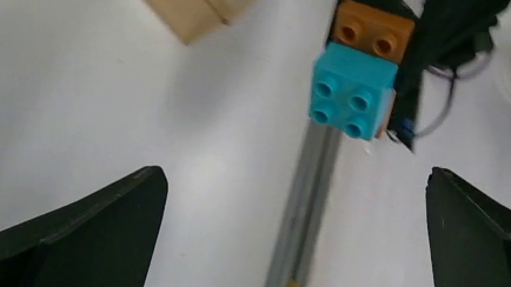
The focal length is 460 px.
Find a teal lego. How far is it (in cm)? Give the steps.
Position in the image: (352, 81)
Edges: (338, 127), (364, 53)
Span in pixels = sqrt((364 - 338)**2 + (127 - 53)**2) = 78 px
True span ~ 3.4 cm
Depth = focal length * true span / span in pixels = 460 * 3.4 / 78 = 20.1 cm
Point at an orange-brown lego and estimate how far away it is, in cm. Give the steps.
Position in the image: (370, 31)
Edges: (337, 18), (408, 43)
Span in pixels = sqrt((408 - 337)**2 + (43 - 18)**2) = 75 px
True span ~ 3.2 cm
Depth = focal length * true span / span in pixels = 460 * 3.2 / 75 = 19.6 cm
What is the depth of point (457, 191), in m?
0.118
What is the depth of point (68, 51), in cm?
33.7
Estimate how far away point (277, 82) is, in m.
0.471
